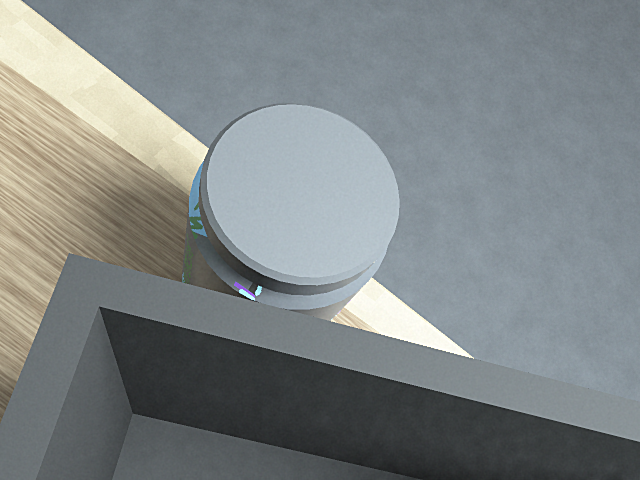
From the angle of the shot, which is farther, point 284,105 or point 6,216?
point 6,216

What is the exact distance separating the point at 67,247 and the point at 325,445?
0.15 m

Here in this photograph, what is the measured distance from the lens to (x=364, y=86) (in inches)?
51.47

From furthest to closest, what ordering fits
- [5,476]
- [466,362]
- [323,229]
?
[323,229]
[466,362]
[5,476]

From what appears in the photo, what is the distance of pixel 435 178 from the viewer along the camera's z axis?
1259 millimetres

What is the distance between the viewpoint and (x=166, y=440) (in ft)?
0.88

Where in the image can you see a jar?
[290, 210]

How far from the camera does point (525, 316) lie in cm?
118.4

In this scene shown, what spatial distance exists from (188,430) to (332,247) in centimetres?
12.5

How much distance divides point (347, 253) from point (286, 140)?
1.82 inches

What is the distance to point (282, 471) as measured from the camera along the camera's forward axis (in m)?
0.28

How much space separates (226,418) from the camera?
0.23m

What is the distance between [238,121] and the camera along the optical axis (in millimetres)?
214

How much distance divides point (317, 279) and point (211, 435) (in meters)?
0.12

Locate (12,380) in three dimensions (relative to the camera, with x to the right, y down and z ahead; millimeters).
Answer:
(-134, 61, 267)

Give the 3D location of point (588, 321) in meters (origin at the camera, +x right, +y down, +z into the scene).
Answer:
(0.532, 0.161, 1.213)

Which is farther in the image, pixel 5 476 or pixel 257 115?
pixel 257 115

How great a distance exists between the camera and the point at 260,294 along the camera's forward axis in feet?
0.69
